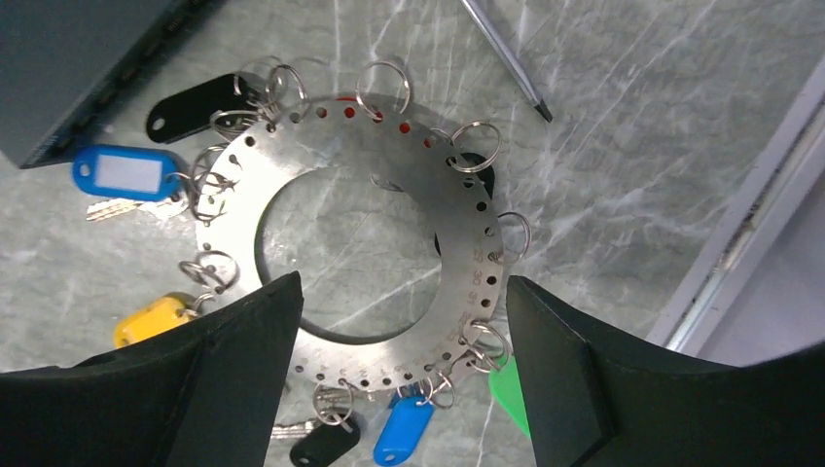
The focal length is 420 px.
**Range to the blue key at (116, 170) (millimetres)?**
It's 187 millimetres away.

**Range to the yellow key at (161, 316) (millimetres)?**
It's 207 millimetres away.

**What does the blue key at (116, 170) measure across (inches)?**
About 0.9 inches, judging by the image.

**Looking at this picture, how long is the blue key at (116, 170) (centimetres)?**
I'd guess 4.8 centimetres.

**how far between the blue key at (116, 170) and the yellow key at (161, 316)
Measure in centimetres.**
My estimate is 7.3 centimetres.

